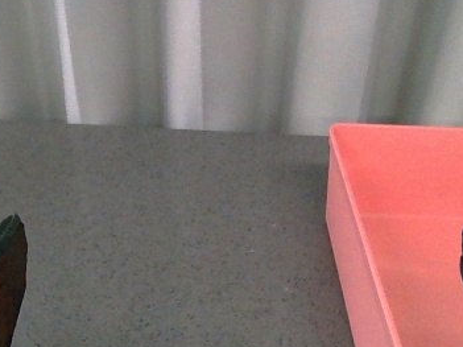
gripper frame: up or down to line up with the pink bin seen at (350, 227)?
Down
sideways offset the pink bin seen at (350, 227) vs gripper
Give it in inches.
Right by 4.5 inches
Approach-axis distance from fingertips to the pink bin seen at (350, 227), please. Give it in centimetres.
23.3 centimetres
